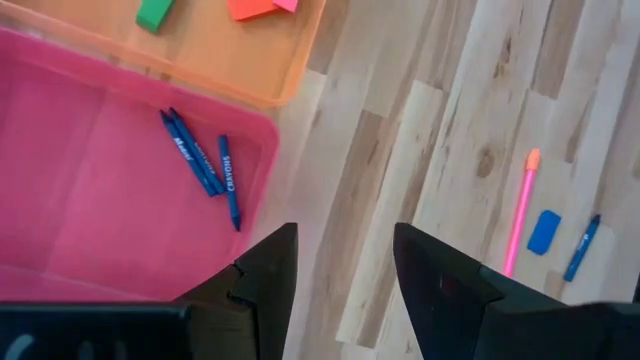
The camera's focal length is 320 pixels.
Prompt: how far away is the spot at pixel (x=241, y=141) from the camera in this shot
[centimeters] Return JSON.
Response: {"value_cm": 29.9}

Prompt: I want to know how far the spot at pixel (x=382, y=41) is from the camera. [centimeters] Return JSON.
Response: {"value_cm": 32.6}

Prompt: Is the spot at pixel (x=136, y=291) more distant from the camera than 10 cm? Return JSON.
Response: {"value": true}

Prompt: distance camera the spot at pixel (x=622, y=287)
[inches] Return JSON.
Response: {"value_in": 15.5}

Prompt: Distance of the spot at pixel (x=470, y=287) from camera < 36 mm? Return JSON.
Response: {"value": false}

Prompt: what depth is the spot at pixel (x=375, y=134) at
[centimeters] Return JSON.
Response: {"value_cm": 32.7}

